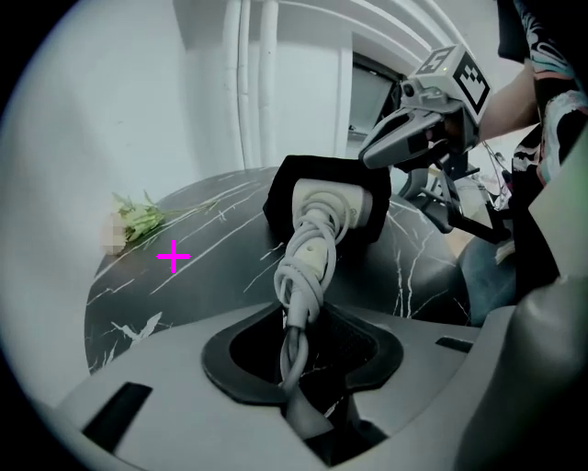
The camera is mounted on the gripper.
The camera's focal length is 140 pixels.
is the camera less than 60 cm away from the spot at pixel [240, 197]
yes
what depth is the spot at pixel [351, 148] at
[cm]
124.6 cm
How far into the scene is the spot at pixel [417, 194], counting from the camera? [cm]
91.4 cm
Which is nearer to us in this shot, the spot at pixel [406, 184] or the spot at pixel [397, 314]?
the spot at pixel [397, 314]
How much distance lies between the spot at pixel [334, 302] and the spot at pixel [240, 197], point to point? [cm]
31.2 cm
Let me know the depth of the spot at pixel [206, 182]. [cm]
44.5 cm
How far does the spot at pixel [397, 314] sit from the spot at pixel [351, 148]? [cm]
157.0 cm
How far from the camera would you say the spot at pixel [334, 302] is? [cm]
13.1 cm
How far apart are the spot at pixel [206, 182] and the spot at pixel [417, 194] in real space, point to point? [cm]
143.3 cm
